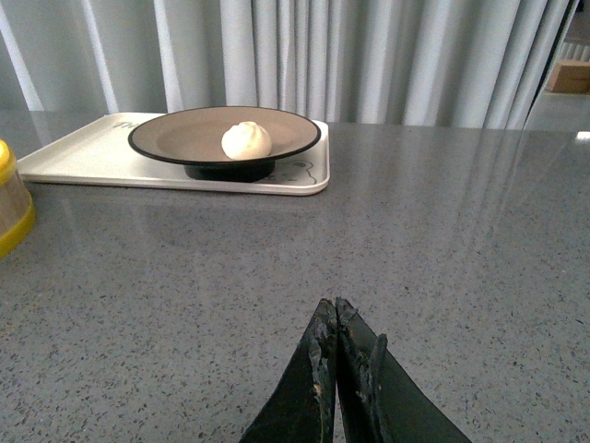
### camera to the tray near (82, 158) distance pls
50.1 centimetres.

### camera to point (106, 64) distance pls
63.7 centimetres.

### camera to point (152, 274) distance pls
28.8 centimetres.

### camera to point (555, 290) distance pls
28.1 centimetres.

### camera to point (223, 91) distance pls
68.5 centimetres.

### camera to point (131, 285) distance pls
27.6 centimetres.

